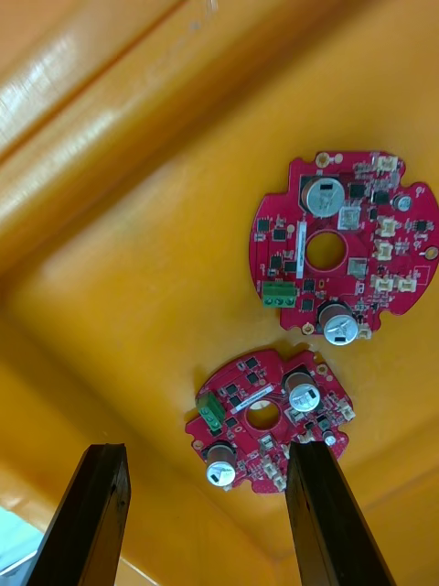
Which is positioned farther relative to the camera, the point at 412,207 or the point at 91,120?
the point at 412,207

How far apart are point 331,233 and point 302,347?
2.60 inches

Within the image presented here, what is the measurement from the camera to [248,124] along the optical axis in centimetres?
16.0

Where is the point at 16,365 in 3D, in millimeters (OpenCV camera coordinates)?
(-92, 39, 169)

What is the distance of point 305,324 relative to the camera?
189mm

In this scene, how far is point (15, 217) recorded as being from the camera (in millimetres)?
109

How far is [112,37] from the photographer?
0.093m

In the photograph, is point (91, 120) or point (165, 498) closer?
point (91, 120)

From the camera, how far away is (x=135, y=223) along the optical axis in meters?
0.172

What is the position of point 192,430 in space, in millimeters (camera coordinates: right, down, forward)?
(-11, 85, 209)

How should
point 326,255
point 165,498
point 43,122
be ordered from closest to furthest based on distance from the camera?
point 43,122 < point 326,255 < point 165,498

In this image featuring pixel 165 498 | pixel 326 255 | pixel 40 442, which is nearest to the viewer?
pixel 40 442

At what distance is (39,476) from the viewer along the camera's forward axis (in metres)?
0.147

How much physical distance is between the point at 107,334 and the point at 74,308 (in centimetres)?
2.2

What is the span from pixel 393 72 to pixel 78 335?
196mm

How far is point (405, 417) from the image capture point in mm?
223

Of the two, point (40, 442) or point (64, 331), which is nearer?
point (40, 442)

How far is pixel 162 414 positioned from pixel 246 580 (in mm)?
124

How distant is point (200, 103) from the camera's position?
138 mm

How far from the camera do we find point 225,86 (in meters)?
0.141

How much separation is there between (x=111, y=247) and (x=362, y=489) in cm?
22.9

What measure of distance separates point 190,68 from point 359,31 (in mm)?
100

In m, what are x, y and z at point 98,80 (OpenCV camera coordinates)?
(-0.030, -0.055, 0.096)
